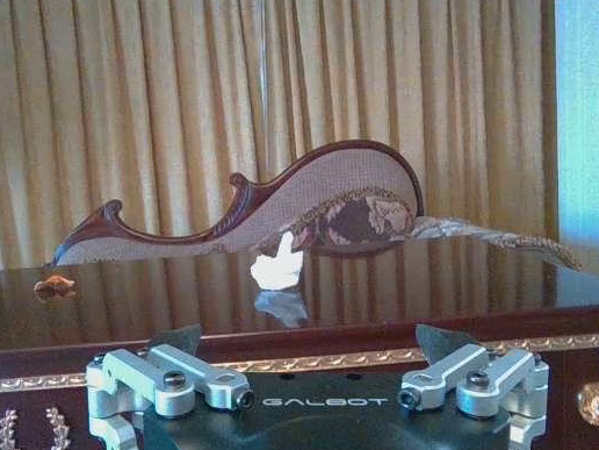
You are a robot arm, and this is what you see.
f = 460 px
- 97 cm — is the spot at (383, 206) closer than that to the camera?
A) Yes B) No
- B
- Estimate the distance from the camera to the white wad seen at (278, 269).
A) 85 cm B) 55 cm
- B
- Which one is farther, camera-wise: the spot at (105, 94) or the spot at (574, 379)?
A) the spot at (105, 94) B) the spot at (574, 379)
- A
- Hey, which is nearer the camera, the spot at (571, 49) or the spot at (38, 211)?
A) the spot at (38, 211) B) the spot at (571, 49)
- B
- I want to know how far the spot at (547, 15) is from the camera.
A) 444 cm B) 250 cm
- B
